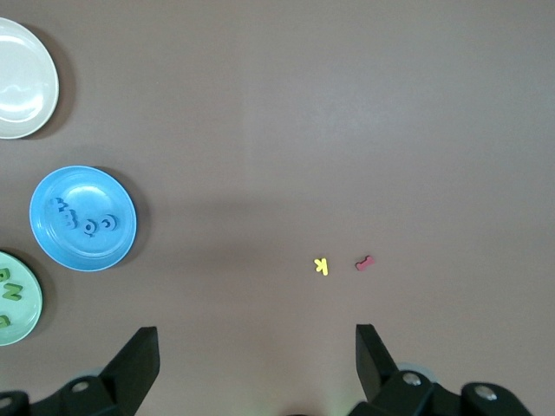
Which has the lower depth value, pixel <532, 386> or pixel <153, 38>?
pixel <153, 38>

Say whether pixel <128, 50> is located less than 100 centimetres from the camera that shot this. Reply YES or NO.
YES.

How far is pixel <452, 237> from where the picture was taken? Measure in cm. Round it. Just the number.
63

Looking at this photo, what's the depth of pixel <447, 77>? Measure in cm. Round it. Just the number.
58

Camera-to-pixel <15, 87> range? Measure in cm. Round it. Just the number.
59

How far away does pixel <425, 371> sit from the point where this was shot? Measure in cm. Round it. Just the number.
68

